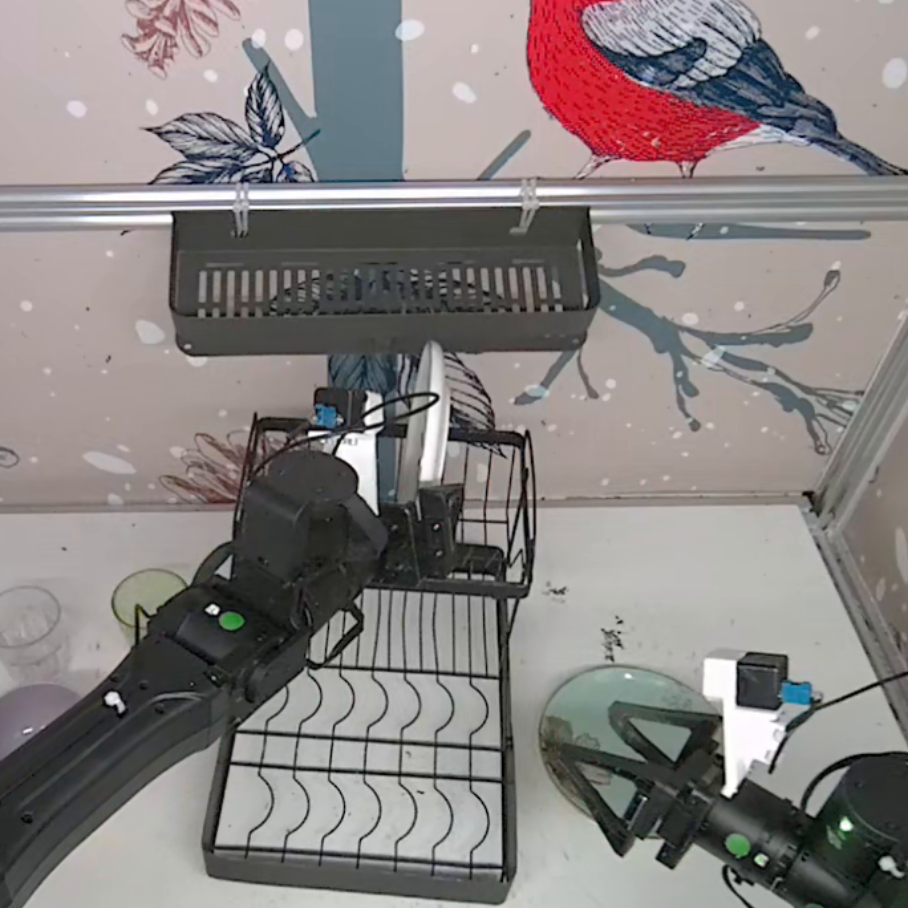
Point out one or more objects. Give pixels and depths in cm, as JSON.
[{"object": "clear glass tumbler", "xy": [21, 625], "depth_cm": 108.1}, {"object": "horizontal aluminium frame bar", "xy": [193, 198], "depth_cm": 93.9}]
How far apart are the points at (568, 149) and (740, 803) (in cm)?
64.6
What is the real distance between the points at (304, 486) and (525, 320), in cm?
46.3
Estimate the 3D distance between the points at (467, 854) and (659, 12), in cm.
77.7
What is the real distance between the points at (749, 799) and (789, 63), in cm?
68.2
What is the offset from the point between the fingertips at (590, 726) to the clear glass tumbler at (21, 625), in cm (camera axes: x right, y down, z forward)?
-53.2, -6.0, 37.5
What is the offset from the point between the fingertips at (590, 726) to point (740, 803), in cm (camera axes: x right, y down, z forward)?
7.7, 4.0, -7.4
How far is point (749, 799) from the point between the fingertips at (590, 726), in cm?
11.8
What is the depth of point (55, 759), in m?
0.500
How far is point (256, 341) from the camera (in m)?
0.932
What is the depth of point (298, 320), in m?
1.078
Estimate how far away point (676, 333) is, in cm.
110.0
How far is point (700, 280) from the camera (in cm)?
103.6
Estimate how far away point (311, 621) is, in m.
0.626
